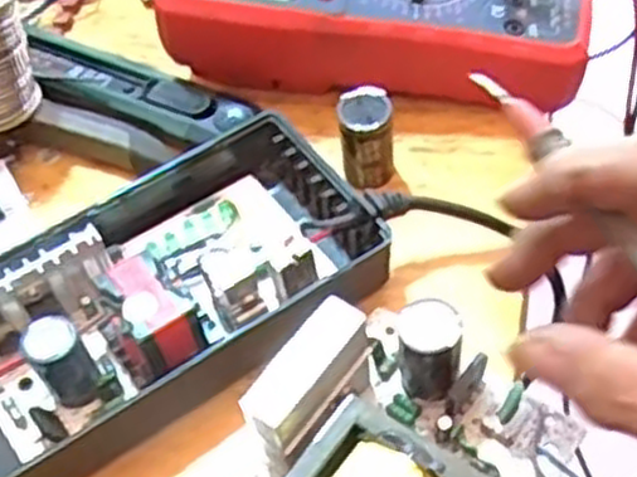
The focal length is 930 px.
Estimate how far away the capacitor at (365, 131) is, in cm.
37.7
